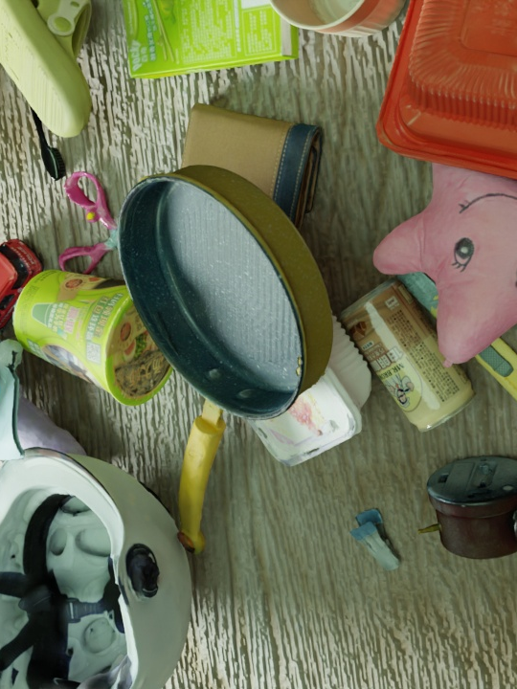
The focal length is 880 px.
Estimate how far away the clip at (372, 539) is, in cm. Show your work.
Edge pixels: (364, 511), (389, 571)
True size: about 5.7 cm
Size in pixels = sqrt((389 - 364)^2 + (571 - 511)^2) = 65 px
Distance from the camera = focal length * true size / size in pixels = 880 * 5.7 / 65 = 77.2 cm
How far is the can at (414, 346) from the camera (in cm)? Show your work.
Edge pixels: (365, 294), (451, 418)
True size: about 12.1 cm
Size in pixels = sqrt((451 - 365)^2 + (418 - 294)^2) = 151 px
Distance from the camera = focal length * true size / size in pixels = 880 * 12.1 / 151 = 70.5 cm
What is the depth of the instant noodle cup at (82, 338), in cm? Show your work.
Edge pixels: (21, 291), (170, 373)
True size: about 15.2 cm
Size in pixels = sqrt((170 - 21)^2 + (373 - 291)^2) = 170 px
Distance from the camera = focal length * true size / size in pixels = 880 * 15.2 / 170 = 78.7 cm
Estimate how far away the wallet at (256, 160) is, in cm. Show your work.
Edge pixels: (182, 152), (317, 177)
True size: about 11.4 cm
Size in pixels = sqrt((317 - 182)^2 + (177 - 152)^2) = 137 px
Distance from the camera = focal length * true size / size in pixels = 880 * 11.4 / 137 = 73.2 cm
